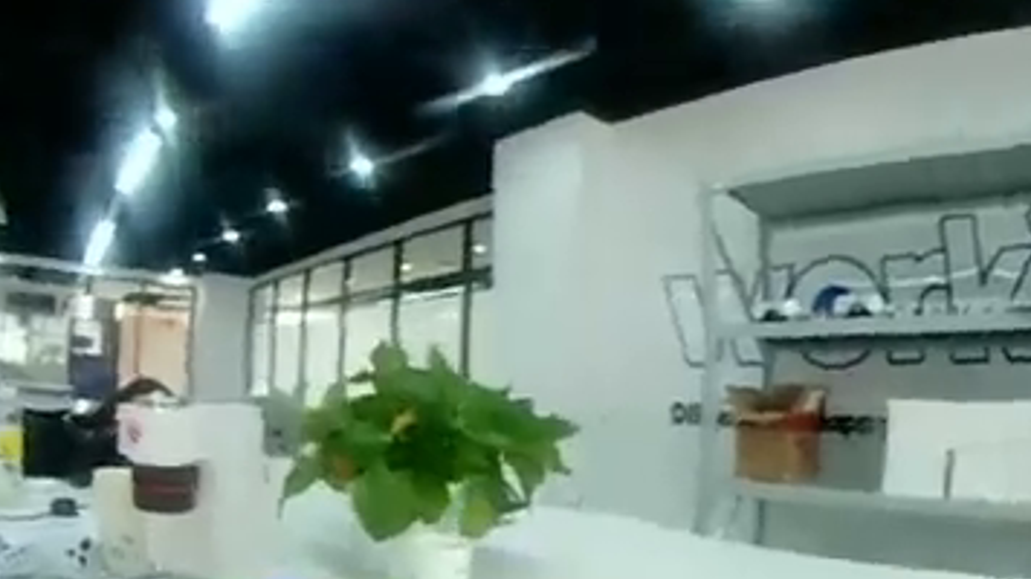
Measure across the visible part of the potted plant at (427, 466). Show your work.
Actual size ≈ 27.4 cm
Edges: (329, 391), (501, 523)
Size in the image = sqrt((501 - 329)^2 + (523 - 391)^2) = 217 px
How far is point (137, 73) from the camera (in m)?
3.092
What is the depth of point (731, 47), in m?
2.575
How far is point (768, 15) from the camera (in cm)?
227.0
